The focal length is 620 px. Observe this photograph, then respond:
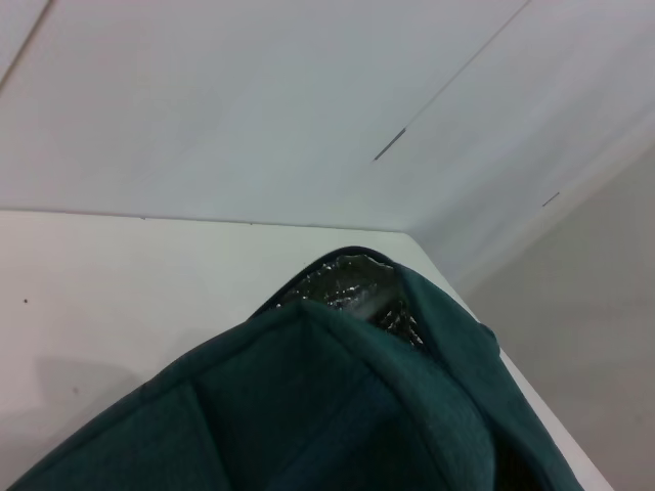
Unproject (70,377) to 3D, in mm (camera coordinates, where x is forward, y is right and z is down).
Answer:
(337, -135, 69)

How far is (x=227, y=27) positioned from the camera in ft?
1.196

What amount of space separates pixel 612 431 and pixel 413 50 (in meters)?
1.301

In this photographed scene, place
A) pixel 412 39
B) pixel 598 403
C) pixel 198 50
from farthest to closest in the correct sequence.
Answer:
pixel 598 403 > pixel 412 39 > pixel 198 50

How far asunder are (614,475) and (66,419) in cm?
149.7

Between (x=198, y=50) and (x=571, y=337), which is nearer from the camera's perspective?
(x=198, y=50)

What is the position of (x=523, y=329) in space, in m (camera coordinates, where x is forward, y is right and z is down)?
(1.569, 0.506, 0.204)

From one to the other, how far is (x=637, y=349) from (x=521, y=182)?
0.690 metres

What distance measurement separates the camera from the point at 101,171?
15.99 inches

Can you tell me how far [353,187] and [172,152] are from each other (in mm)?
260

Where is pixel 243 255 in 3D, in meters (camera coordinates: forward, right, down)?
(0.542, -0.068, 0.006)

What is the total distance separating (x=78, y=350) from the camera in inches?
13.89

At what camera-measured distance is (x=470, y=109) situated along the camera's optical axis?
65.6cm

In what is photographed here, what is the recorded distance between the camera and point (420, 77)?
539mm

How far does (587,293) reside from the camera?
1.494 meters

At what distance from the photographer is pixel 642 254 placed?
143.4cm

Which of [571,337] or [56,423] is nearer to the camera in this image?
[56,423]

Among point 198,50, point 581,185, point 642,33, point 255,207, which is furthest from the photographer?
point 581,185

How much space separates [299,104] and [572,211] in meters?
1.189

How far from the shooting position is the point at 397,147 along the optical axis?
0.632m

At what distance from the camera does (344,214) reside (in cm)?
69.7

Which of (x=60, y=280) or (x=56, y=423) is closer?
(x=56, y=423)

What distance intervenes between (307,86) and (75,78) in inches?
6.88
